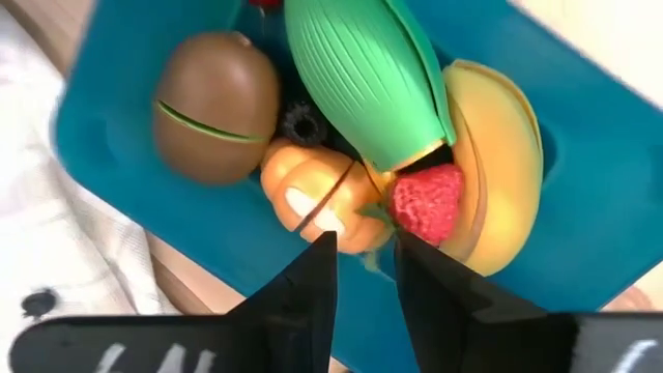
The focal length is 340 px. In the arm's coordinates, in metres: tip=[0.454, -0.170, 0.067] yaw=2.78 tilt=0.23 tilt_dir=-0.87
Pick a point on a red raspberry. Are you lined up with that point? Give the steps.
Red raspberry: at (425, 202)
Going straight down, the gripper lands at: (381, 208)
Error right in the picture ≈ 0.018 m
Error up in the picture ≈ 0.007 m
Picture right, in the arm's axes = (cos(yaw), sin(yaw)) = (cos(2.78), sin(2.78)) = (-0.935, 0.354)
Picture up, in the arm's axes = (-sin(yaw), cos(yaw)) = (-0.354, -0.935)
Move = error right × picture right + error up × picture up = 0.018 × (-0.935, 0.354) + 0.007 × (-0.354, -0.935) = (-0.019, 0.000) m
New position = tip + move = (0.454, -0.170) + (-0.019, 0.000) = (0.435, -0.170) m
Distance to move = √((-0.019)² + 0.000²) = 0.019 m
Lined up (within 0.02 m)? 0.019 < 0.02, so yes
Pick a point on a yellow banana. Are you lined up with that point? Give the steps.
Yellow banana: at (506, 165)
Going straight down, the gripper lands at: (381, 208)
Error right in the picture ≈ 0.048 m
Error up in the picture ≈ 0.021 m
Picture right, in the arm's axes = (cos(yaw), sin(yaw)) = (cos(2.78), sin(2.78)) = (-0.935, 0.354)
Picture up, in the arm's axes = (-sin(yaw), cos(yaw)) = (-0.354, -0.935)
Move = error right × picture right + error up × picture up = 0.048 × (-0.935, 0.354) + 0.021 × (-0.354, -0.935) = (-0.052, -0.003) m
New position = tip + move = (0.454, -0.170) + (-0.052, -0.003) = (0.402, -0.173) m
Distance to move = √((-0.052)² + (-0.003)²) = 0.052 m
Lined up (within 0.02 m)? 0.052 ≥ 0.02, so no
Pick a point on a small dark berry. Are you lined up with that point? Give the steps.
Small dark berry: at (301, 123)
Going straight down, the gripper lands at: (381, 208)
Error right in the picture ≈ -0.036 m
Error up in the picture ≈ 0.036 m
Picture right, in the arm's axes = (cos(yaw), sin(yaw)) = (cos(2.78), sin(2.78)) = (-0.935, 0.354)
Picture up, in the arm's axes = (-sin(yaw), cos(yaw)) = (-0.354, -0.935)
Move = error right × picture right + error up × picture up = -0.036 × (-0.935, 0.354) + 0.036 × (-0.354, -0.935) = (0.021, -0.046) m
New position = tip + move = (0.454, -0.170) + (0.021, -0.046) = (0.475, -0.216) m
Distance to move = √(0.021² + (-0.046)²) = 0.051 m
Lined up (within 0.02 m)? 0.051 ≥ 0.02, so no
